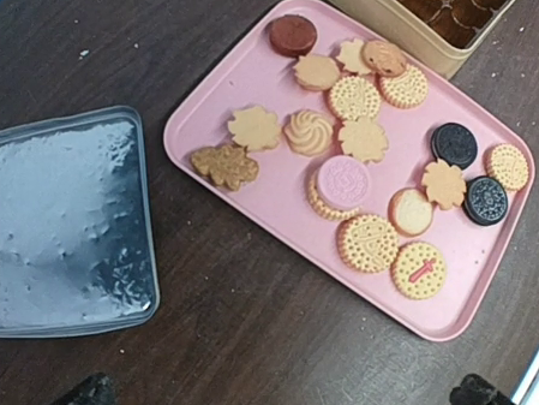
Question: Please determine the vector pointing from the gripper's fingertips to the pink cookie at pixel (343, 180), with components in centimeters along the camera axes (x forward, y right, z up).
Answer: (22.2, 4.9, 6.3)

